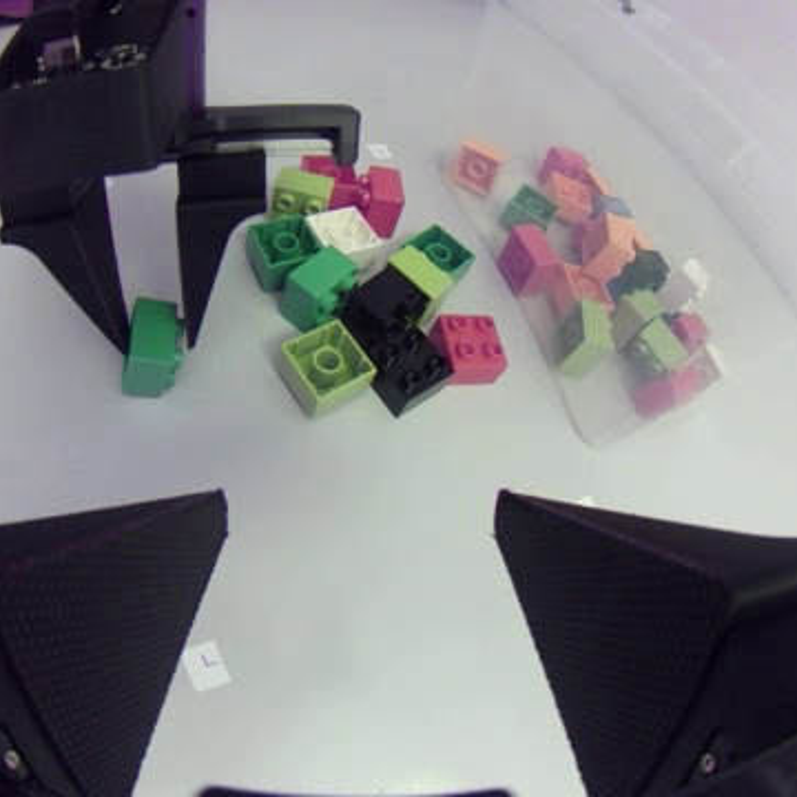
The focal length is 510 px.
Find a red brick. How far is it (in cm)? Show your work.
Pixel: (470, 350)
Opposite edges: (467, 315), (467, 384)
Apparent size = 384 − 315 = 69 px
Actual size ≈ 3.5 cm
Distance = focal length × actual size ÷ apparent size = 510 × 3.5 ÷ 69 = 25.9 cm
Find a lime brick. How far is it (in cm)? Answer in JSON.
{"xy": [324, 364], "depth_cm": 23.0}
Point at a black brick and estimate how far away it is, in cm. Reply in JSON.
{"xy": [399, 335], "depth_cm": 24.0}
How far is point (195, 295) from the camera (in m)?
0.189
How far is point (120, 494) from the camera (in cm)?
19.0
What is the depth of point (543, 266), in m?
0.271
